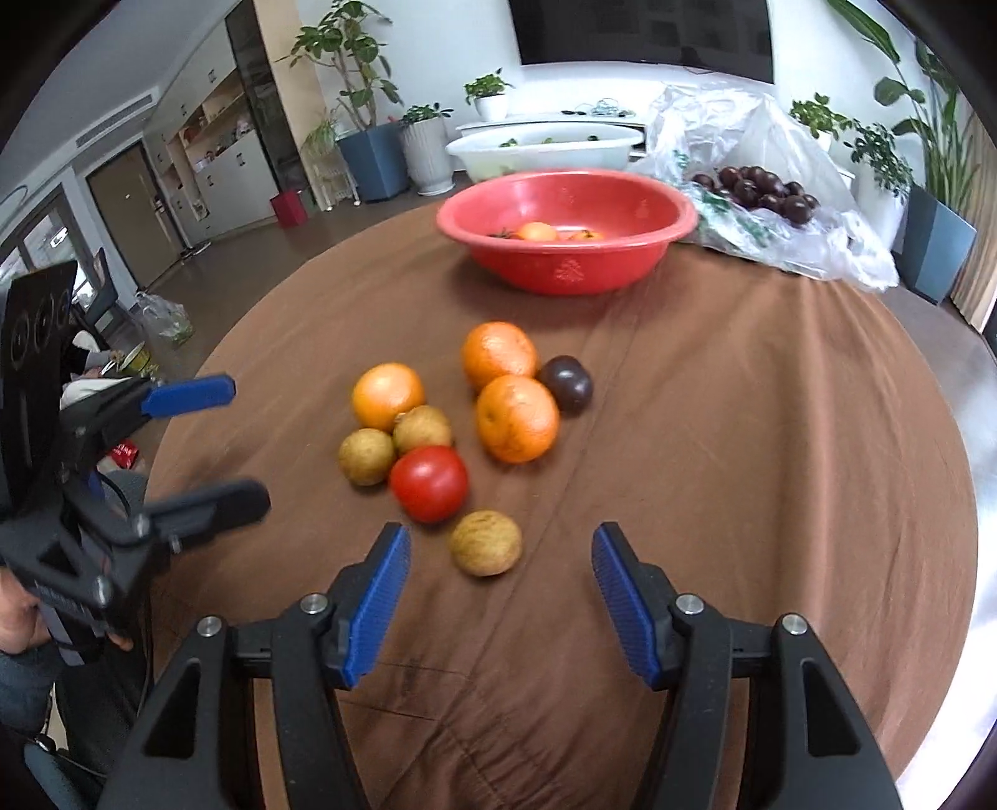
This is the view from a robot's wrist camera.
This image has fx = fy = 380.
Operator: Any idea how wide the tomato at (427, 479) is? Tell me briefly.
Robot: The true width of the tomato at (427, 479) is 3.0 cm.
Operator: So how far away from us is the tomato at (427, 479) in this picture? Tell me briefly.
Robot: Measured from the camera, the tomato at (427, 479) is 14.7 cm away.
